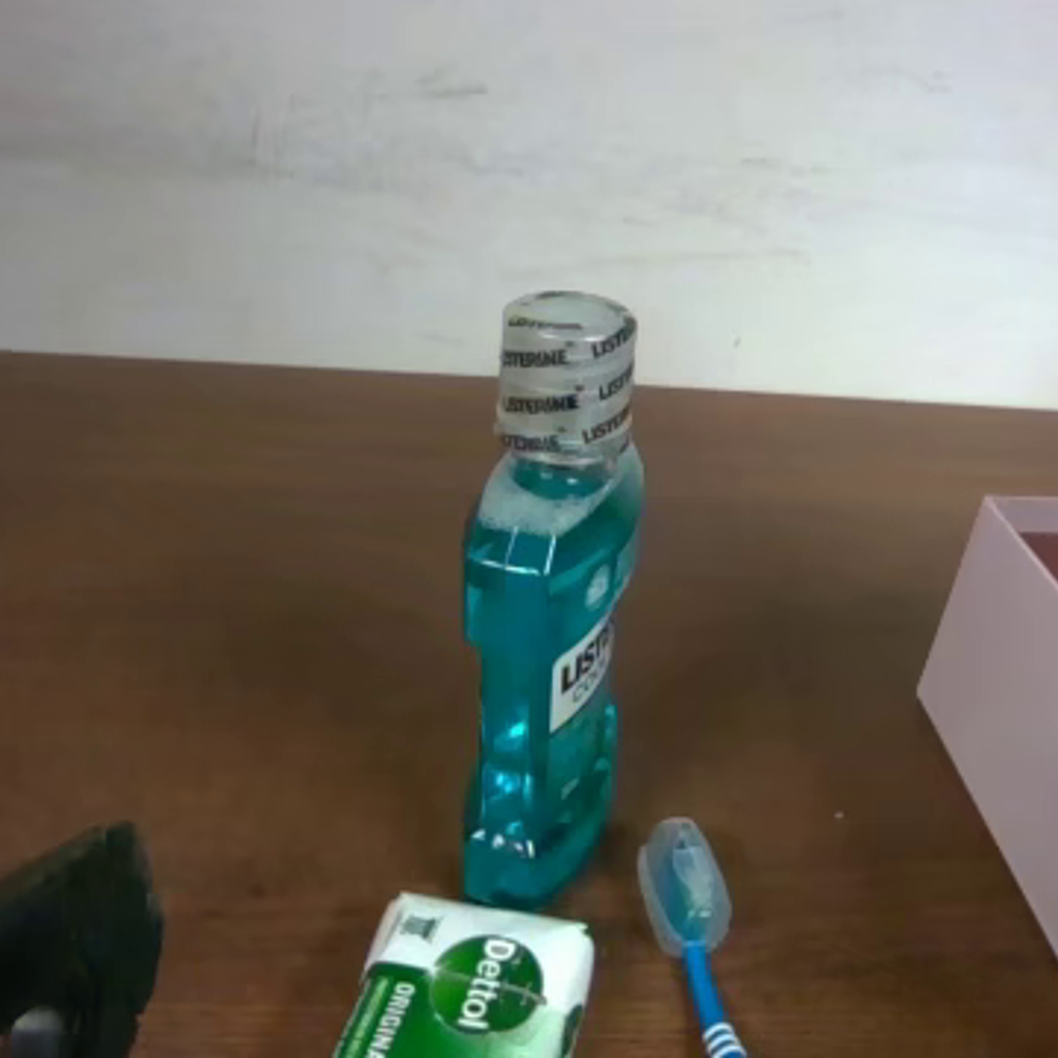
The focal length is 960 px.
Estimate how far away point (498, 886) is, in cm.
27.0
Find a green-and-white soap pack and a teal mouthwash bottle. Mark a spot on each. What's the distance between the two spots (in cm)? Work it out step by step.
Green-and-white soap pack: at (477, 974), depth ~ 23.1 cm
Teal mouthwash bottle: at (559, 501), depth ~ 22.4 cm
Gap across the image ~ 11.6 cm
Depth gap = 23.1 - 22.4 = 0.7 cm
Straight-line distance = sqrt(gap across the image**2 + depth gap**2) = sqrt(11.6**2 + 0.7**2) = 11.6 cm
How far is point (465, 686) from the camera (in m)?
0.366
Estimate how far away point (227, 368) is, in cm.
59.3
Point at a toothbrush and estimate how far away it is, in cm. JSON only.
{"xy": [677, 877], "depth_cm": 27.5}
